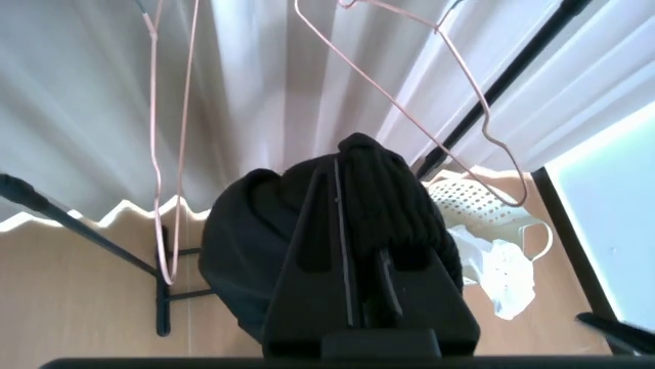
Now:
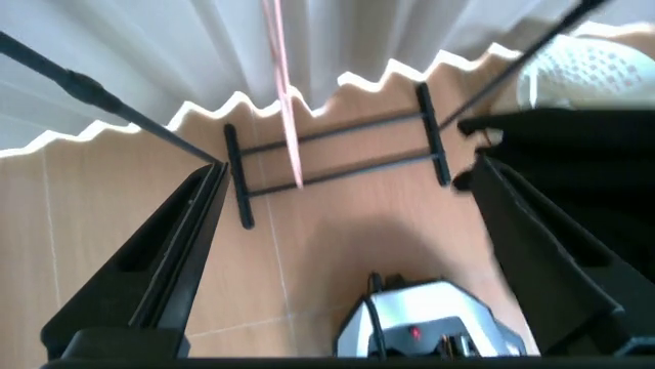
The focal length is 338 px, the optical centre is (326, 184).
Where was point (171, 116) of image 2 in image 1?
[105, 213]
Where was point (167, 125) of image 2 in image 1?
[98, 221]
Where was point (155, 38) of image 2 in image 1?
[100, 146]
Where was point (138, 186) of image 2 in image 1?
[49, 283]
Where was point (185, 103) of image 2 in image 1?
[123, 201]
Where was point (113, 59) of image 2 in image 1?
[55, 159]
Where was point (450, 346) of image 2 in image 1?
out of view
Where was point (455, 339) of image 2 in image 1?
out of view
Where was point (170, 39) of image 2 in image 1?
[115, 148]
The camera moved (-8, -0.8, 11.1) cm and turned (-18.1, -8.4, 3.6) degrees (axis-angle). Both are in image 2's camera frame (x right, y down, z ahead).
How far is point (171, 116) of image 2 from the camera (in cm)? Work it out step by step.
Same point in image 1: (105, 213)
Lens distortion: small
Corrected for the turn = (105, 213) rotated by (18.1, 8.4, -3.6) degrees = (166, 118)
Parallax in x = 166 - 171 = -5 px, too small to triangulate
Depth ≈ 129.4 cm
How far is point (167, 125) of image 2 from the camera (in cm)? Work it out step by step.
Same point in image 1: (98, 221)
Lens distortion: small
Corrected for the turn = (98, 221) rotated by (18.1, 8.4, -3.6) degrees = (162, 126)
Parallax in x = 162 - 167 = -5 px, too small to triangulate
Depth ≈ 130.9 cm
